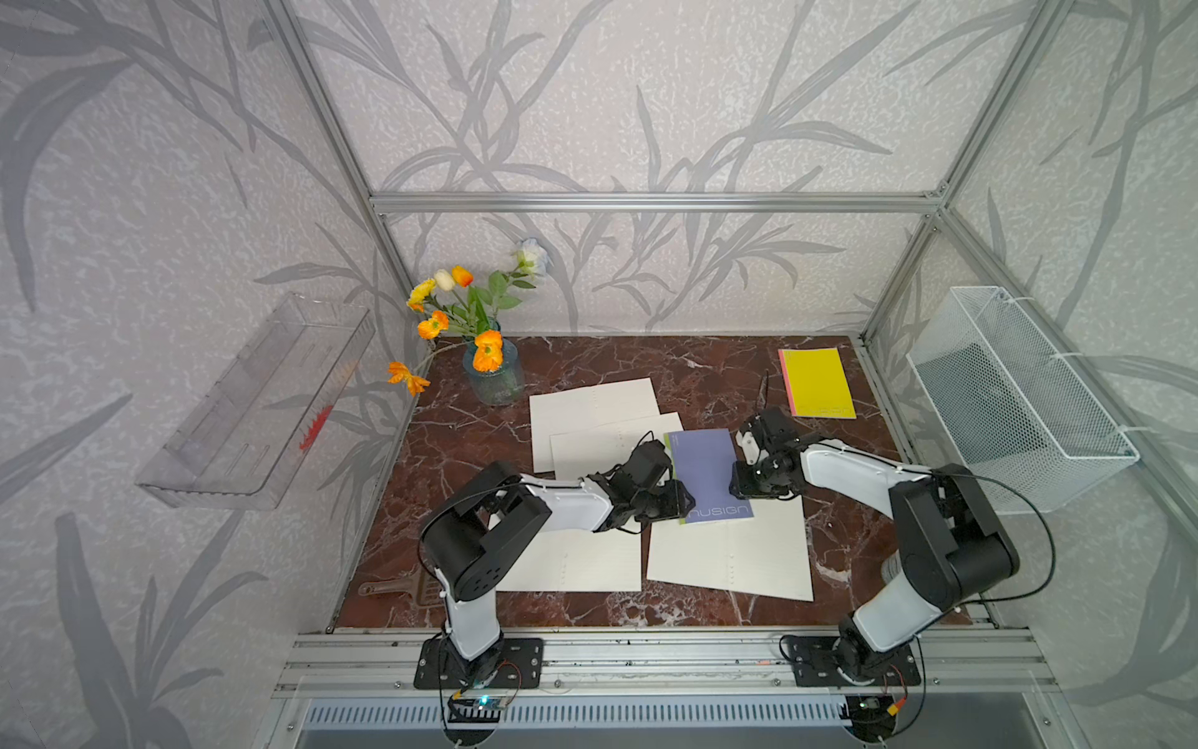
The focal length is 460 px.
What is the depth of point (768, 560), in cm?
85.8
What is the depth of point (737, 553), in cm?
86.6
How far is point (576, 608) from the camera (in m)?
0.811
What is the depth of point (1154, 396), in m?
0.599
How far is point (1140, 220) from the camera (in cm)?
61.6
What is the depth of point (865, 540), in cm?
89.0
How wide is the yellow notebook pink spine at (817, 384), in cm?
16.3
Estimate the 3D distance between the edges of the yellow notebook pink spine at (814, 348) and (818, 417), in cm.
22.6
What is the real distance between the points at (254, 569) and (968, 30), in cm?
142.3
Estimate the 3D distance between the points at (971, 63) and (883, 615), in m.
0.906
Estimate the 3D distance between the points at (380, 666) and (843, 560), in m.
0.835
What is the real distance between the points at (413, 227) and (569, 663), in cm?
93.1
